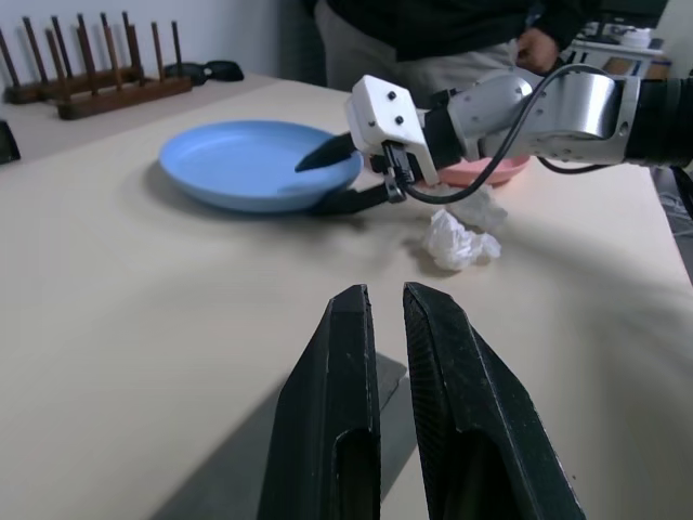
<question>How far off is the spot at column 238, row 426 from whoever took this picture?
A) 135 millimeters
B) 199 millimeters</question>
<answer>B)</answer>
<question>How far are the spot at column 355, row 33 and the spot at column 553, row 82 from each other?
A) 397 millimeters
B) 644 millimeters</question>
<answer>B)</answer>
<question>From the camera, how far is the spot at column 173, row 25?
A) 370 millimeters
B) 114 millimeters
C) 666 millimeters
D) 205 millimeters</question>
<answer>C)</answer>
